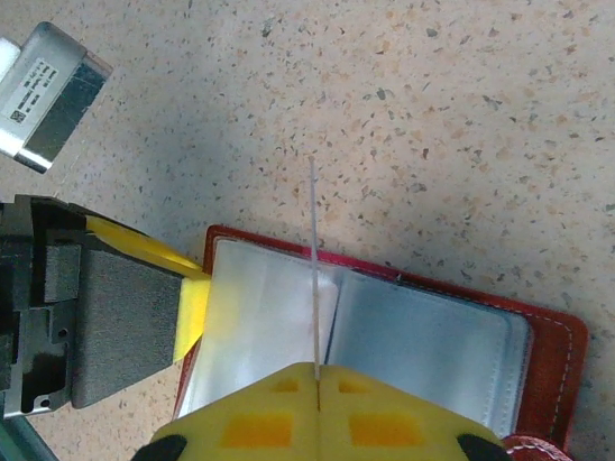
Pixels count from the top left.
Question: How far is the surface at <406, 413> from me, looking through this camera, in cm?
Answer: approximately 7.0 cm

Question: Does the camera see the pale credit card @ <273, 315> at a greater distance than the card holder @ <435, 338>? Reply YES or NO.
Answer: YES

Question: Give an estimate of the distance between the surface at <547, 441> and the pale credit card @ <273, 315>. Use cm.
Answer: approximately 9.7 cm

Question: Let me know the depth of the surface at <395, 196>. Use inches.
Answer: approximately 6.1 in

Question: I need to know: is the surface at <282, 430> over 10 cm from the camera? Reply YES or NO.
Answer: NO

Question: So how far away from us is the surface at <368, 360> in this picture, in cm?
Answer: approximately 14.6 cm

